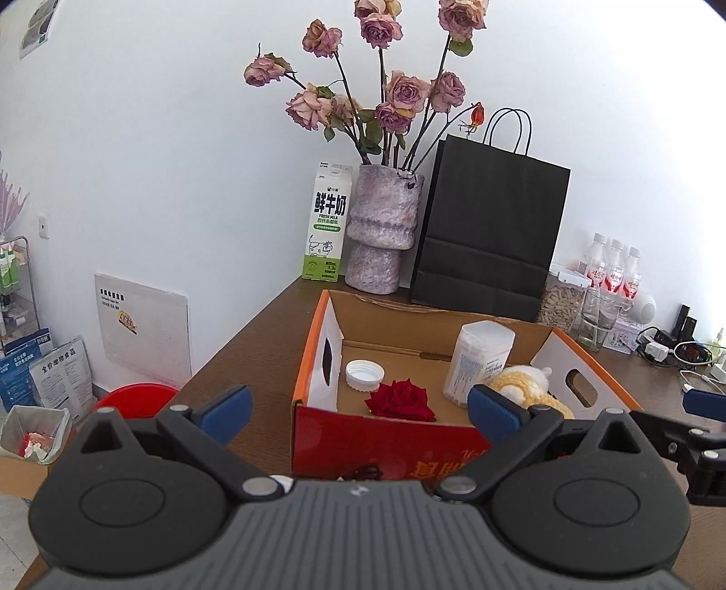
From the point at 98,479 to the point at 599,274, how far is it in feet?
2.741

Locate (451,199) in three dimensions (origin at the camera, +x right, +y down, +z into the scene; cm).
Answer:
(16.7, -19.1, 58.9)

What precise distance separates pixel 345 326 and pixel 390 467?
0.765 ft

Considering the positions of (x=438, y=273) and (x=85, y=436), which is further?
(x=438, y=273)

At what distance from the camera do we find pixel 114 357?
0.993 meters

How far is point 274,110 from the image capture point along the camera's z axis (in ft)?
2.206

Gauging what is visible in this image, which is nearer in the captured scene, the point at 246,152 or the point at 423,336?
the point at 423,336

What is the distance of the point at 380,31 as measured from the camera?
0.374m

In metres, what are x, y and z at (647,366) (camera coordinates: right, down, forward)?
(0.632, 0.137, 0.537)

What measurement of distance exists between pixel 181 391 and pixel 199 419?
0.783ft

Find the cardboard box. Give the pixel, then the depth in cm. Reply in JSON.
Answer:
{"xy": [390, 436], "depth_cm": 20.9}

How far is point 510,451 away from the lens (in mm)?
71

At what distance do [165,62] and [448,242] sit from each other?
0.900 m

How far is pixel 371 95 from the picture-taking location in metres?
0.636

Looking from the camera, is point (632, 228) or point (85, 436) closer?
point (85, 436)

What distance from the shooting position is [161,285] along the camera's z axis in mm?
863

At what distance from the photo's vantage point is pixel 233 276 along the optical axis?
0.818 m

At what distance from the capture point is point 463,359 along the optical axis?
33.5 centimetres
